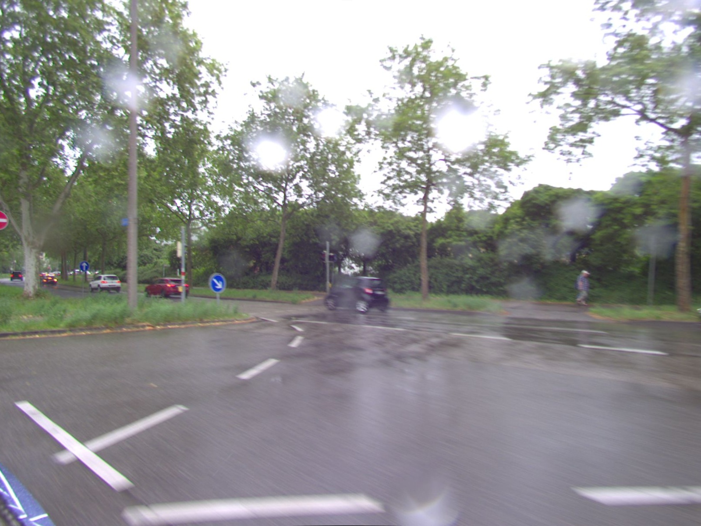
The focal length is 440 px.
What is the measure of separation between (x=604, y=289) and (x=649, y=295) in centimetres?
203

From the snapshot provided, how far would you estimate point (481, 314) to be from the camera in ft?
58.4

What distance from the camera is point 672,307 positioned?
617 inches

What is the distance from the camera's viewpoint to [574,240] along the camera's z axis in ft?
75.6

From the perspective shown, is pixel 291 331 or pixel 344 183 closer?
pixel 291 331

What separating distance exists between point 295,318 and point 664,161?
15.1 m

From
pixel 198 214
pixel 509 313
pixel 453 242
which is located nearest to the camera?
pixel 509 313

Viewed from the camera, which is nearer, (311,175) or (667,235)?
(667,235)

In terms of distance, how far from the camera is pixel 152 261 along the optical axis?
77276mm

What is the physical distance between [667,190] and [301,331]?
1581 cm

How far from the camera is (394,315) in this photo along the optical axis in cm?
1760

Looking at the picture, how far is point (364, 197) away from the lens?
2713 cm

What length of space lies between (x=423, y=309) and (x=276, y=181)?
13216 millimetres

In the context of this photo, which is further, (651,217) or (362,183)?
(362,183)

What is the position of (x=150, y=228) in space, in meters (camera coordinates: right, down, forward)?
(-21.77, -3.65, 47.40)

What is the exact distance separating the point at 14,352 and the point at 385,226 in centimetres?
2390

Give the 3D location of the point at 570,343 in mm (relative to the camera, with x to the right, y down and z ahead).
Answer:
(11331, 4037, 22531)

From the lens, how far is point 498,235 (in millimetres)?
26946

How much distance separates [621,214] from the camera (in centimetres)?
2053

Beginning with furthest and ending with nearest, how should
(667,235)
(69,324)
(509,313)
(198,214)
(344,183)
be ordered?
(198,214)
(344,183)
(667,235)
(509,313)
(69,324)

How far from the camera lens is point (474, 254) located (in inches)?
1070

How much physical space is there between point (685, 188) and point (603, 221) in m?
6.74

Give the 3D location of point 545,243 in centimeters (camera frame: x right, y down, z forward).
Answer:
(1056, -101, 2373)
